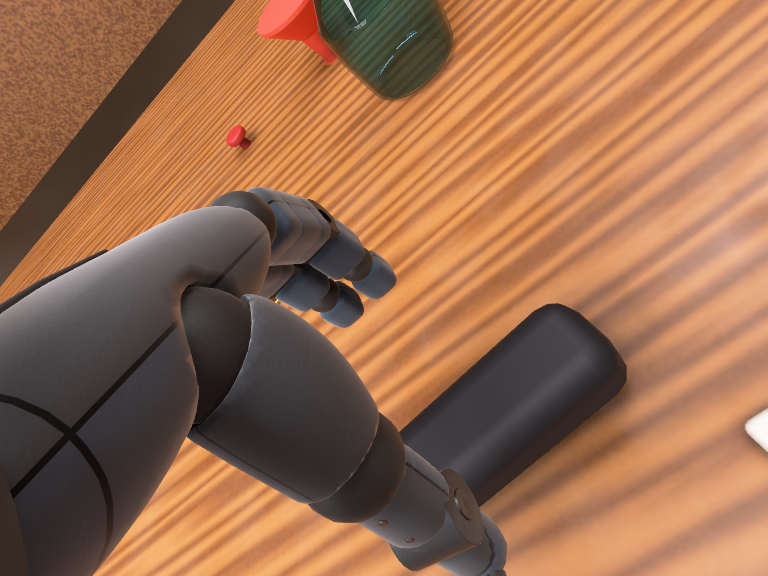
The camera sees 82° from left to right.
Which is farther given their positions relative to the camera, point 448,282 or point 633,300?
point 448,282

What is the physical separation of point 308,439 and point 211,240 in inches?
1.64

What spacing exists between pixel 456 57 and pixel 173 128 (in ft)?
2.179

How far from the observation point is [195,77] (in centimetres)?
92.4

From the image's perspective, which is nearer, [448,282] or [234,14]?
[448,282]

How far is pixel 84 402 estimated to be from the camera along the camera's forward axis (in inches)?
1.90

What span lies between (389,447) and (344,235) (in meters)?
0.088

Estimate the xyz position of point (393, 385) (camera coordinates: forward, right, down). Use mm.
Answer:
(311, 7, 69)

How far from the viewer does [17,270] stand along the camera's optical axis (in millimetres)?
1167

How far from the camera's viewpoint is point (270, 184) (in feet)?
1.767

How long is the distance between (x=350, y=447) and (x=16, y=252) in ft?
9.203

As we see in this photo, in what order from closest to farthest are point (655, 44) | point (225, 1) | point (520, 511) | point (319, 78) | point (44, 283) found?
1. point (44, 283)
2. point (520, 511)
3. point (655, 44)
4. point (319, 78)
5. point (225, 1)

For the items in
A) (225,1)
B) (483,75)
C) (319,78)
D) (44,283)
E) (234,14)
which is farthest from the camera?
(225,1)

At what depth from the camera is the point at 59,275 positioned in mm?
71

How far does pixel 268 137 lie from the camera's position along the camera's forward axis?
0.596 m

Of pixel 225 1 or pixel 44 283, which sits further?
pixel 225 1

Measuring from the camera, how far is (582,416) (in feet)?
0.692

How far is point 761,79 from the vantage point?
0.249 meters

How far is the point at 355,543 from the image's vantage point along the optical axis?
0.913 feet

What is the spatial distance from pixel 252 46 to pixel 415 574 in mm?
844

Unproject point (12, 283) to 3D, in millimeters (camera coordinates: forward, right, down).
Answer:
(1139, -962, -12)

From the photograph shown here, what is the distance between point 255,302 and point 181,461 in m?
0.414

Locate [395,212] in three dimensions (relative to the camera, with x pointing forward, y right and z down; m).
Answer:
(0.384, 0.010, -0.066)
